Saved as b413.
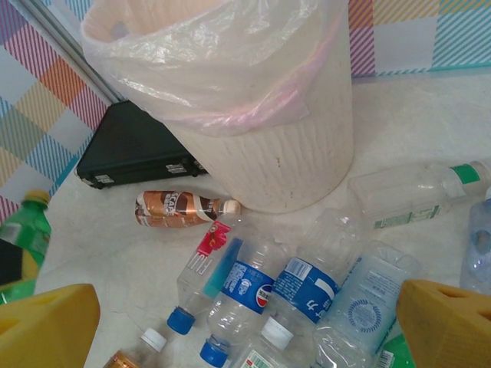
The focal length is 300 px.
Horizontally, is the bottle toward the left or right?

Left.

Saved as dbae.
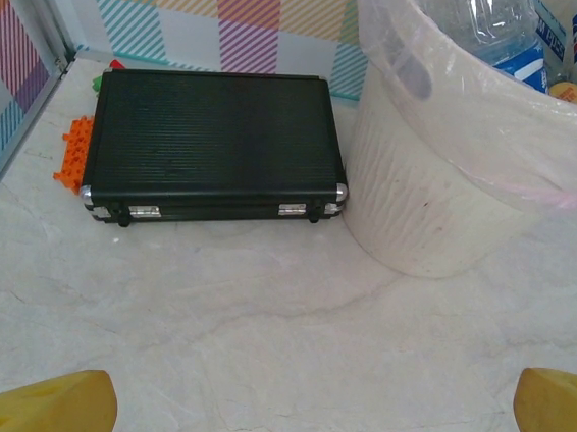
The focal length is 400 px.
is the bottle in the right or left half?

Right.

